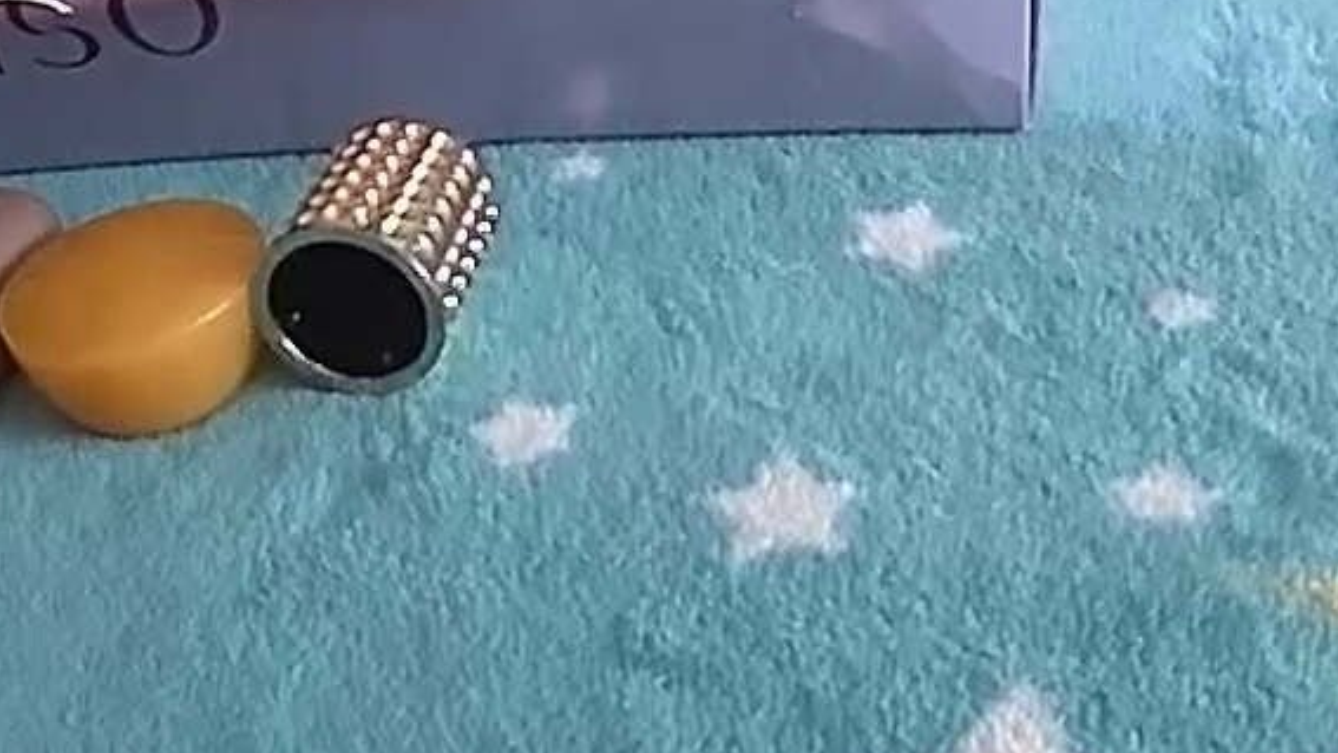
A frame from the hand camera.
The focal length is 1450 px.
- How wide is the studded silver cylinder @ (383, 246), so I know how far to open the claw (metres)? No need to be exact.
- 0.02 m
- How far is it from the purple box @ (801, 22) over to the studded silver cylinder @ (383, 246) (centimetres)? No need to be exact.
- 8 cm
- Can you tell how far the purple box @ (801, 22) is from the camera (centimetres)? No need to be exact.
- 21 cm
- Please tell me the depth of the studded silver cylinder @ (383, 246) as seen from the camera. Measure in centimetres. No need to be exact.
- 17 cm
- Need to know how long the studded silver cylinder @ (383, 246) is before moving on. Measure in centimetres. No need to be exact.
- 4 cm
